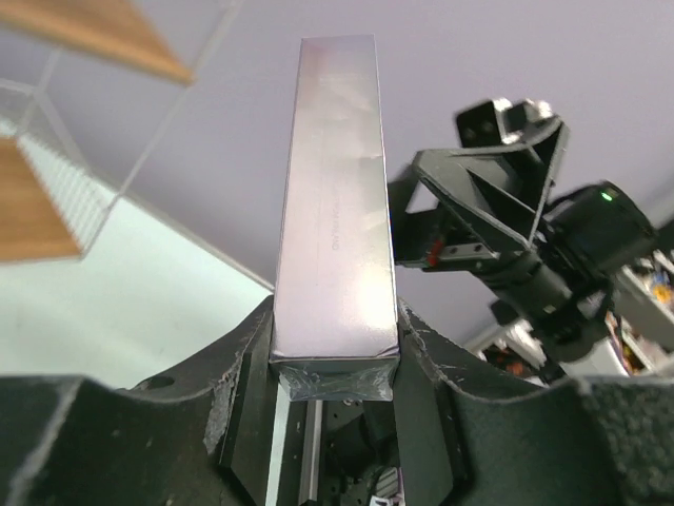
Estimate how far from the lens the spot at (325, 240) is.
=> Approximately 134 millimeters.
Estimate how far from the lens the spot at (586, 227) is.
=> Approximately 313 millimeters.
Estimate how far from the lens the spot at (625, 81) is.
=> Approximately 578 millimeters.
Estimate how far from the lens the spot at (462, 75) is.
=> Approximately 571 millimeters.
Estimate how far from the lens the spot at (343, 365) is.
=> Approximately 114 millimeters.
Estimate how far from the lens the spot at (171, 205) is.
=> Approximately 669 millimeters.
